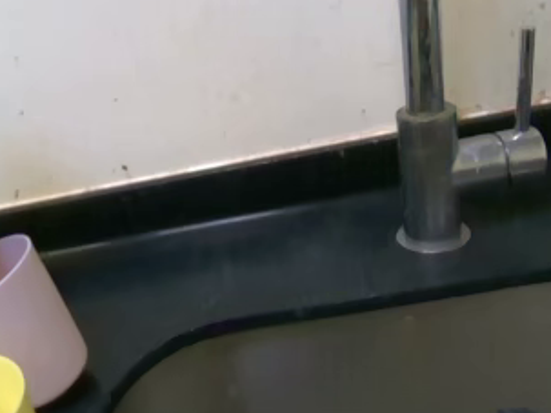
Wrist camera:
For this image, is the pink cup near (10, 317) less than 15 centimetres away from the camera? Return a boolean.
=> False
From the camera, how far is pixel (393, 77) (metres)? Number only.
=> 0.477
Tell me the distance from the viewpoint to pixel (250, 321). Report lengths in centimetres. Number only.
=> 37.9
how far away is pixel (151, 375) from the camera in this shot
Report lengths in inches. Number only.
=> 13.9
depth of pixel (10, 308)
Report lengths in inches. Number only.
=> 11.6
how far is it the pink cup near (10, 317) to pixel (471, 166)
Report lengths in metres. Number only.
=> 0.293
